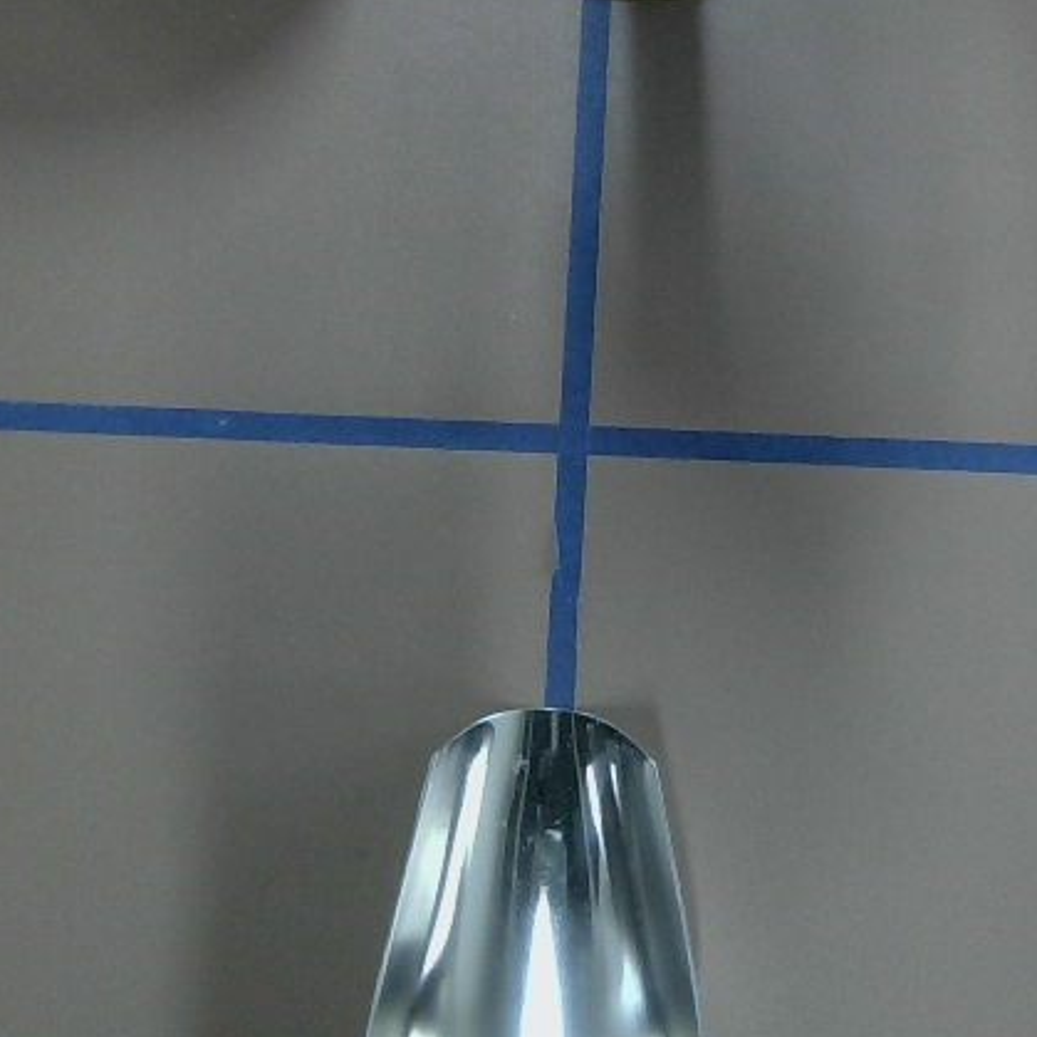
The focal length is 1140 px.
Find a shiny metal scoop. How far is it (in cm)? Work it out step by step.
Location: (538, 966)
Endpoints: (399, 897), (679, 897)
Size in the image = 679 - 399 = 280 px
Physical size ~ 8.6 cm
Distance = focal length * physical size / size in the image = 1140 * 8.6 / 280 = 35.0 cm
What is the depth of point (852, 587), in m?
0.381
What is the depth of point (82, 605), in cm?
38.1
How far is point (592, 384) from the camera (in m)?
0.388
